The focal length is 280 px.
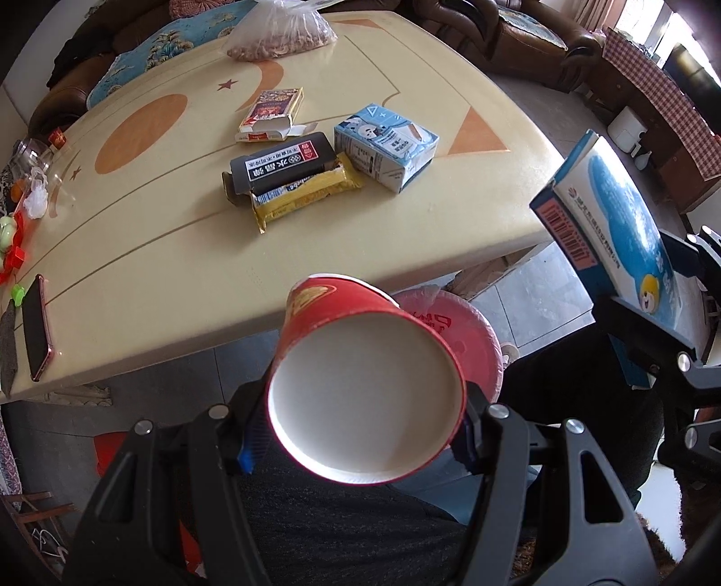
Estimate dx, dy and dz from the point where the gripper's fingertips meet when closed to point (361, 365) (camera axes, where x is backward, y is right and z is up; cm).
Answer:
(6.4, 0.0, 1.6)

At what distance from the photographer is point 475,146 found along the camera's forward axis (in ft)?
0.957

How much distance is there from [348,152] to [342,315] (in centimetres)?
23.4

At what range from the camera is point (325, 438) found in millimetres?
66

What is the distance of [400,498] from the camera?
10.23 inches

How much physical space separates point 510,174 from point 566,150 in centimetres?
124.8

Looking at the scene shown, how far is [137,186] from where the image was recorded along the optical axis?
261mm

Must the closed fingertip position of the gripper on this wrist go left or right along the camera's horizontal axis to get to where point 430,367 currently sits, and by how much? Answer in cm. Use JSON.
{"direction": "right", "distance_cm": 1.8}

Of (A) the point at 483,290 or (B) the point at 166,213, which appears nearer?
(B) the point at 166,213

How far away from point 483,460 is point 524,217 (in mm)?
280

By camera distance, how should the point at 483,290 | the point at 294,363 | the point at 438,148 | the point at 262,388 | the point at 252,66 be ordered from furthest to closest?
the point at 483,290 > the point at 252,66 > the point at 438,148 > the point at 262,388 > the point at 294,363

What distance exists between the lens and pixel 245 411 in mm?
78

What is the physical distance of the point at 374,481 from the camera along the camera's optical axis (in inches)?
2.51

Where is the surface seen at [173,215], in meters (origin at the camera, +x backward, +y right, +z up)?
(-0.247, -0.206, 0.082)

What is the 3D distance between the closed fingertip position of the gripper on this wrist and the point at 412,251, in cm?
13.8

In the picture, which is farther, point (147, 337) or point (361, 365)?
point (147, 337)

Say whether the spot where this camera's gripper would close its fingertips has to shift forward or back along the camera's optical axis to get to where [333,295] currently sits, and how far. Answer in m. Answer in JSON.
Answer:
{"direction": "back", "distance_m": 0.044}

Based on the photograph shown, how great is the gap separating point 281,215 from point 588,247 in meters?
0.239

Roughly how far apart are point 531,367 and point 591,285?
437 mm

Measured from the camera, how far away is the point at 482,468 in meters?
0.061

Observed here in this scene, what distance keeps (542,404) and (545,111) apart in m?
1.621

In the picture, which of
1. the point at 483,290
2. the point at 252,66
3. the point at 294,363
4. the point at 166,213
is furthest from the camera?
the point at 483,290

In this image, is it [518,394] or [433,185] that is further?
[518,394]

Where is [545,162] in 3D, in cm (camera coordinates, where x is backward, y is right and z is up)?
(-29.6, 25.9, 17.8)

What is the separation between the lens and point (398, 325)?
66mm

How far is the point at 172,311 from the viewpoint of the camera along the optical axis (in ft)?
0.707

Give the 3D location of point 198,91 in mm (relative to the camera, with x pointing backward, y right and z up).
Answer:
(-329, -286, 348)
